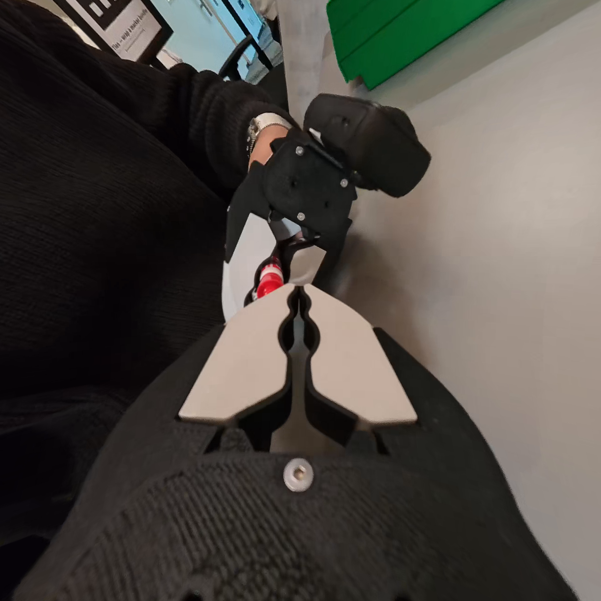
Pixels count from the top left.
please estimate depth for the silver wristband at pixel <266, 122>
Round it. 23 centimeters
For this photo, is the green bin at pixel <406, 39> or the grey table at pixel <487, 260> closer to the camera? the grey table
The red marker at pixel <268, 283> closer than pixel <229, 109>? yes
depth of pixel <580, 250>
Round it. 14 centimeters
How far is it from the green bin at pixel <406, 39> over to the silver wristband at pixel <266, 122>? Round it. 21 centimeters
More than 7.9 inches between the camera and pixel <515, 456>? no
